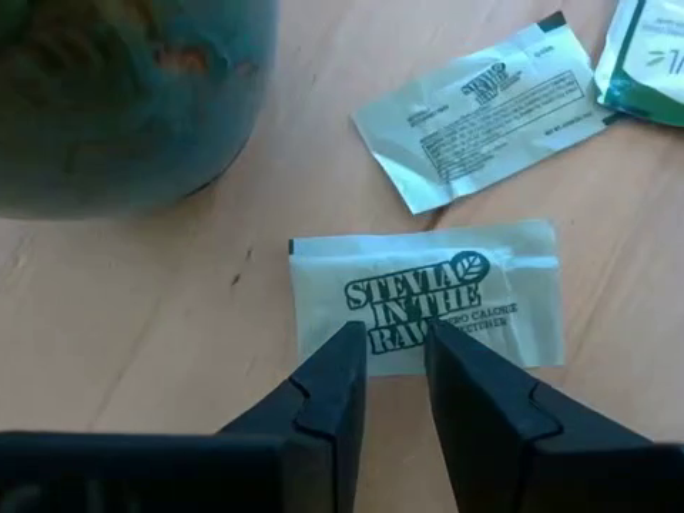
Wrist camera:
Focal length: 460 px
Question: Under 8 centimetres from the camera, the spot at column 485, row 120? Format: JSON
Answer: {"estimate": false}

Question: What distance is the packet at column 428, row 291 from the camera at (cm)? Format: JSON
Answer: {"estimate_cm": 10.9}

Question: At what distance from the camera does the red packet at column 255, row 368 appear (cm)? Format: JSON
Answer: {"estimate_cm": null}

